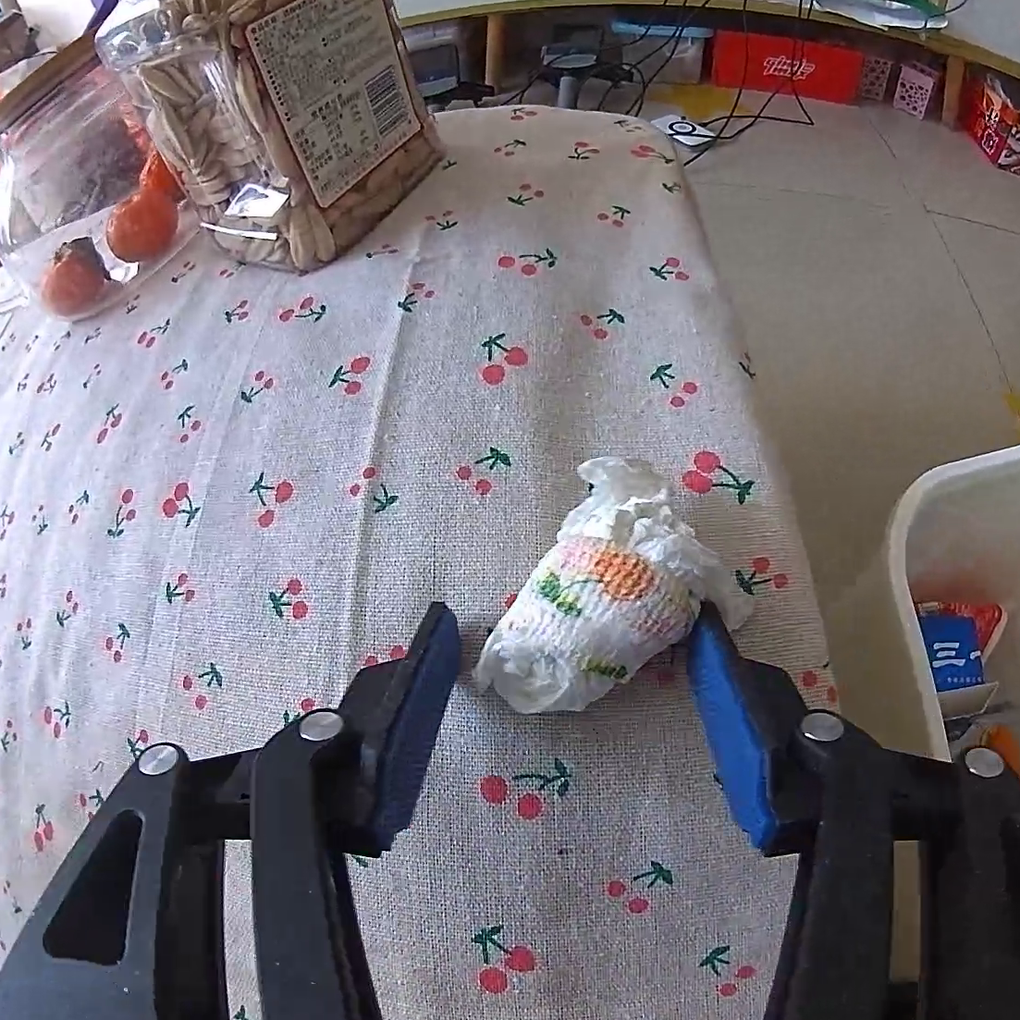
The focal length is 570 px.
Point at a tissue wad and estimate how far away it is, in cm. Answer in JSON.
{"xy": [608, 606], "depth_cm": 10.3}
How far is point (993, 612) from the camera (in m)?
0.325
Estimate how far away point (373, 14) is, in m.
0.138
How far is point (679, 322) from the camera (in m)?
0.168
